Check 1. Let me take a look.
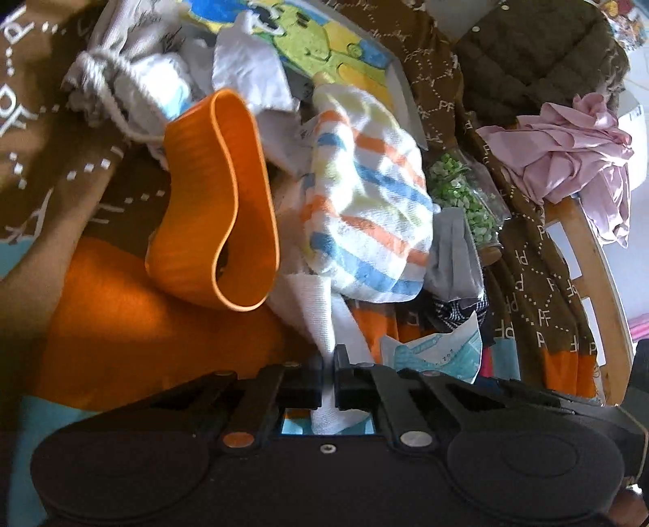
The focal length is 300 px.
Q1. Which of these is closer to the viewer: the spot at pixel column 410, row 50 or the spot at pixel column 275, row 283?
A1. The spot at pixel column 275, row 283

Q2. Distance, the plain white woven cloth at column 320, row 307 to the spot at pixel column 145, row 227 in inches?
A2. 3.7 inches

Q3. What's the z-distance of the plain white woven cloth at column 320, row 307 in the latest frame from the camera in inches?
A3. 5.6 inches

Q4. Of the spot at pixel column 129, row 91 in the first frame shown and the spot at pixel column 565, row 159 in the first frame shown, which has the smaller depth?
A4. The spot at pixel column 129, row 91 in the first frame shown

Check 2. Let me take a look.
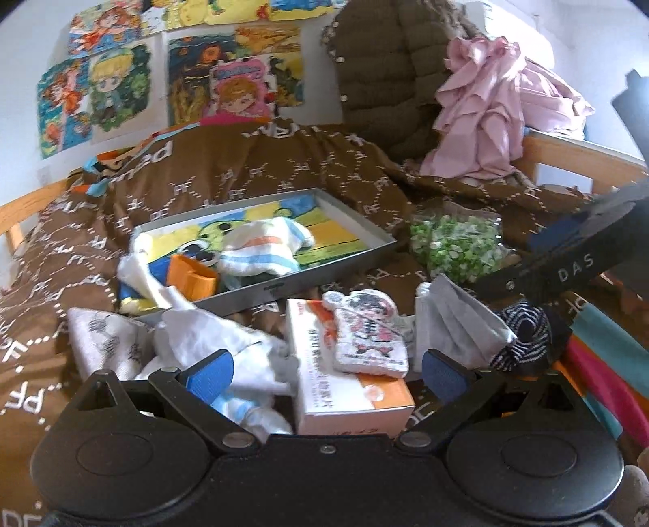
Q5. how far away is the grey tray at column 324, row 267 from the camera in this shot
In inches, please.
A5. 14.3 inches

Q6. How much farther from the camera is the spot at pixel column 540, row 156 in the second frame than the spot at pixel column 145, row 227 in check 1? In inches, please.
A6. 14.6 inches

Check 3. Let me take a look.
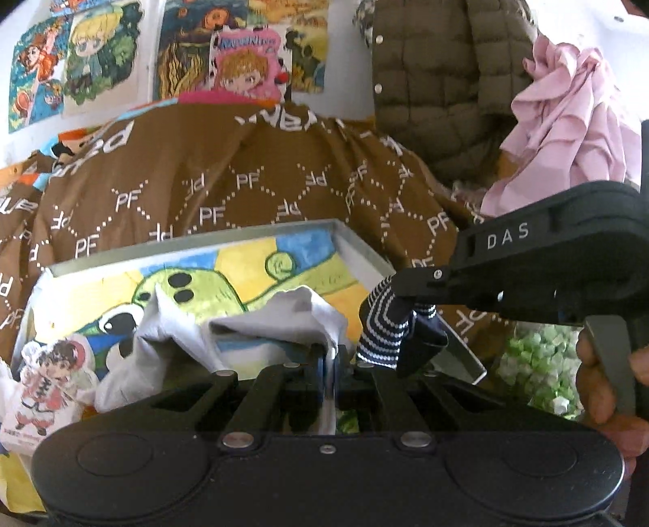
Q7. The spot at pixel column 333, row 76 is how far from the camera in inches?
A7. 32.2 inches

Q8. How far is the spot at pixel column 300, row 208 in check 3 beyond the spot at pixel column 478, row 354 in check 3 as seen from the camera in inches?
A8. 6.0 inches

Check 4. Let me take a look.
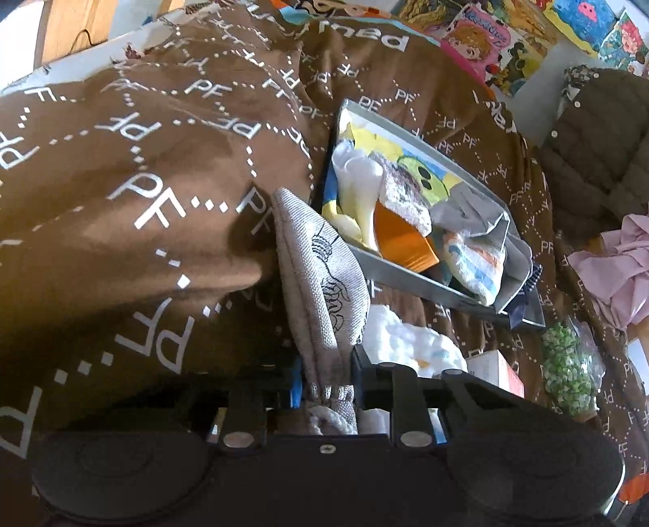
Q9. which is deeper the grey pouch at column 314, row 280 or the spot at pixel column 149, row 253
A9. The grey pouch at column 314, row 280

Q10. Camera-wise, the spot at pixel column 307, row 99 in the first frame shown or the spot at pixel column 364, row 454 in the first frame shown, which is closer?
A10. The spot at pixel column 364, row 454 in the first frame shown

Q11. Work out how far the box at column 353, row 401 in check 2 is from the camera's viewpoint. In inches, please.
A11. 7.3 inches

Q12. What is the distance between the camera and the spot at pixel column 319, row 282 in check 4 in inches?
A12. 5.7 inches

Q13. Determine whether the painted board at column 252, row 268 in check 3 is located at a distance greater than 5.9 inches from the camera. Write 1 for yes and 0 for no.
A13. 1

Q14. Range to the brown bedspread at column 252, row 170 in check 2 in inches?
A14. 23.9 inches

